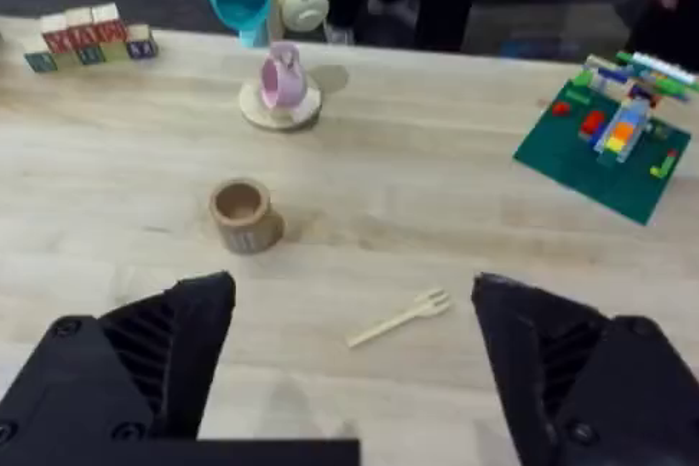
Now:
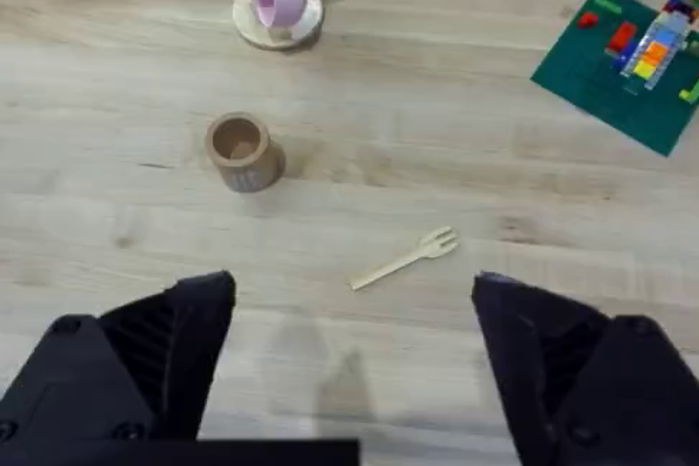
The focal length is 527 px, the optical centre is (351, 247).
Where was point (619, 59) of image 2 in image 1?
[591, 140]
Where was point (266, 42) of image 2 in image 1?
[269, 123]
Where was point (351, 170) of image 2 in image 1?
[347, 236]
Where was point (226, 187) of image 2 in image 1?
[225, 250]
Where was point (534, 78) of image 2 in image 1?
[516, 156]
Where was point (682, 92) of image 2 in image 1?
[652, 169]
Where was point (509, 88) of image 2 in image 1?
[494, 165]
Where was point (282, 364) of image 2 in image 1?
[275, 423]
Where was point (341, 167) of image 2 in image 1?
[337, 233]
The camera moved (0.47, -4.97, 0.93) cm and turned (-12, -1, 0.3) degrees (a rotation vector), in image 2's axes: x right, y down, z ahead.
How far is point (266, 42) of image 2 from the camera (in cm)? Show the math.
Same point in image 1: (269, 123)
Lens distortion: small
Corrected for the turn = (269, 123) rotated by (12, 1, -0.3) degrees = (272, 0)
Parallax in y = 0 - 42 = -42 px
Pixels from centre = 0 - 247 = -247 px
Depth = (focal length × move down - pixels from centre × move ahead) / parallax = (527 × (-4.97) - (-247) × 0.93) / (-42) = (-2619.19 - (-229.71)) / (-42) = -2389.48 / (-42) = 56.9 cm
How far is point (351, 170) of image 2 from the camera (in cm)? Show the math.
Same point in image 1: (347, 236)
Lens distortion: small
Corrected for the turn = (347, 236) rotated by (12, 1, -0.3) degrees = (356, 123)
Parallax in y = 123 - 170 = -47 px
Pixels from centre = 123 - 247 = -124 px
Depth = (focal length × move down - pixels from centre × move ahead) / parallax = (527 × (-4.97) - (-124) × 0.93) / (-47) = (-2619.19 - (-115.32)) / (-47) = -2503.87 / (-47) = 53.3 cm
